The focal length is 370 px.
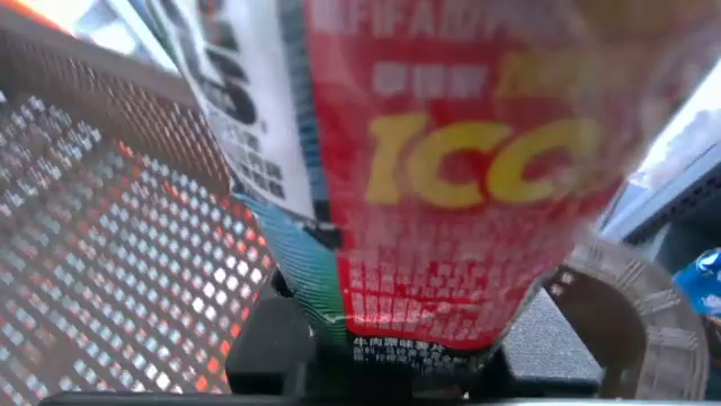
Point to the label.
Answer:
(452, 169)

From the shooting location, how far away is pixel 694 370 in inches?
5.24
